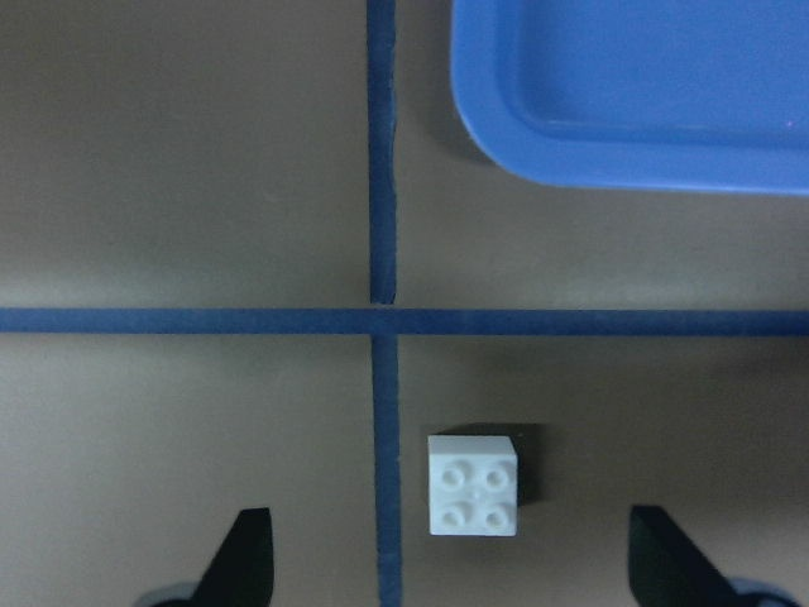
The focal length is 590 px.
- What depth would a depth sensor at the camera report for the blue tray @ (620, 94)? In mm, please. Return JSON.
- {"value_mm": 209}
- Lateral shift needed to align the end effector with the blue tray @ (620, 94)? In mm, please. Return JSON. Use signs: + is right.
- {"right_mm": 63}
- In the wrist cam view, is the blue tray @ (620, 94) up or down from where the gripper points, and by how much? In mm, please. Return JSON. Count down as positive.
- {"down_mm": -127}
